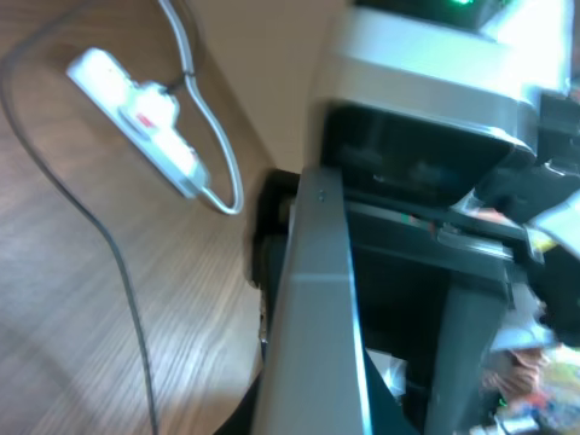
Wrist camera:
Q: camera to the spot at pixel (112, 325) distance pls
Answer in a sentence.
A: The estimated depth of the spot at pixel (112, 325) from the camera is 36.4 centimeters.
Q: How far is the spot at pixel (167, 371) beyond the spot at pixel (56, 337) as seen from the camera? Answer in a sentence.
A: The spot at pixel (167, 371) sits deeper in the scene than the spot at pixel (56, 337), by 8.2 centimeters.
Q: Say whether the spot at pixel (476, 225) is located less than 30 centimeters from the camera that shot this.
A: Yes
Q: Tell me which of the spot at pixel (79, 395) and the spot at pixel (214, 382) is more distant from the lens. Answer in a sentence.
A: Between the spot at pixel (79, 395) and the spot at pixel (214, 382), the more distant from the lens is the spot at pixel (214, 382).
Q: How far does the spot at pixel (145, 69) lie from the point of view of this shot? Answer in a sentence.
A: The camera is separated from the spot at pixel (145, 69) by 57.9 centimeters.
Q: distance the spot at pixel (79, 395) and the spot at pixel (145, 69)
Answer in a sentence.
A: As the crow flies, the spot at pixel (79, 395) to the spot at pixel (145, 69) is 44.1 centimeters.
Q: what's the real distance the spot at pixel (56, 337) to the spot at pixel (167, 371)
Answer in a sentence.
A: Measured in 3D, the distance from the spot at pixel (56, 337) to the spot at pixel (167, 371) is 11.7 centimeters.
